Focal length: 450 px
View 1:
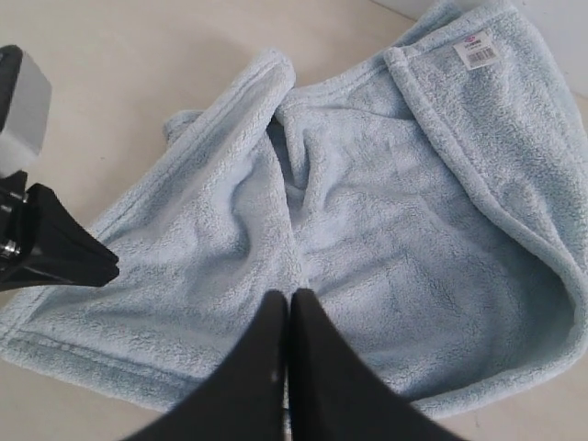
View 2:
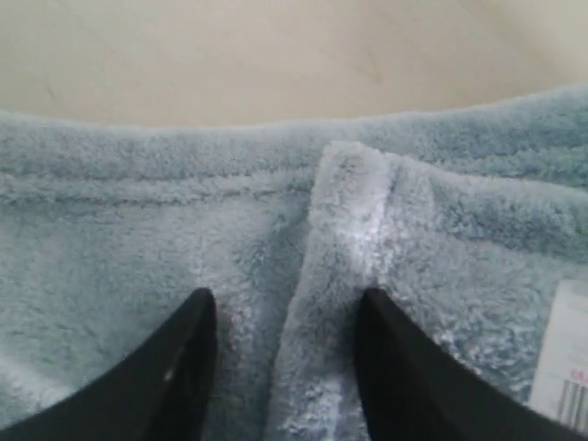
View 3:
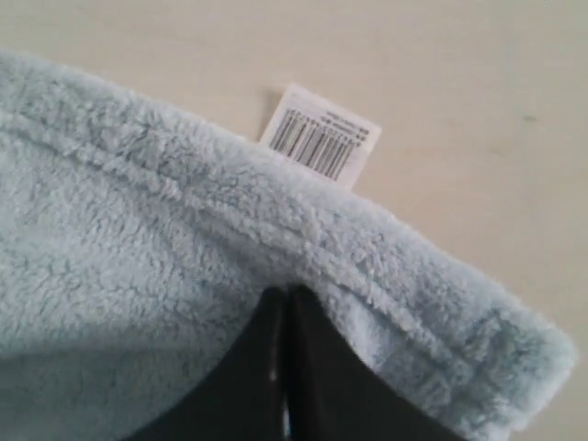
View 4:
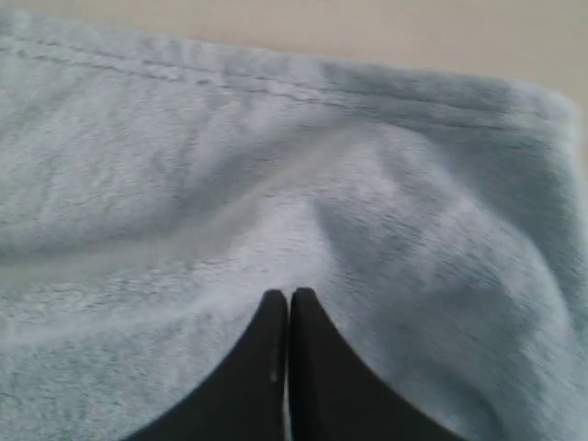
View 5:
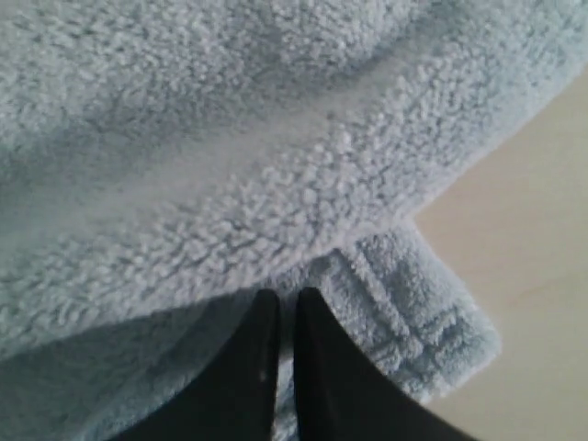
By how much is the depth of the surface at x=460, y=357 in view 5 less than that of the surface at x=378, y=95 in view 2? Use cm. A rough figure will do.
3
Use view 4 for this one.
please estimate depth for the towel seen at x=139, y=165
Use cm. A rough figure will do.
21
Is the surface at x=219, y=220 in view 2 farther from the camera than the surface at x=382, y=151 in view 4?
no
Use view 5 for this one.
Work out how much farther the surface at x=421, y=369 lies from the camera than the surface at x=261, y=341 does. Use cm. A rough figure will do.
3
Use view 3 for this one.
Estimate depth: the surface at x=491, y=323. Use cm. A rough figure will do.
11
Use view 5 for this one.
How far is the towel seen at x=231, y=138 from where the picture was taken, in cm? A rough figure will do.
11
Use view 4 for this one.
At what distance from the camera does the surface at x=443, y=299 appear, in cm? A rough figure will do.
20
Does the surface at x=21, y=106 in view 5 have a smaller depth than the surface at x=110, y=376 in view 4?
yes
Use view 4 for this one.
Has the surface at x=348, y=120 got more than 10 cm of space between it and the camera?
yes
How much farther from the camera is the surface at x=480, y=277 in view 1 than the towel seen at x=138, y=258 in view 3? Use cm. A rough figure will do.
24
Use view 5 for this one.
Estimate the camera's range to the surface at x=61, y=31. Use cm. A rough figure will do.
10
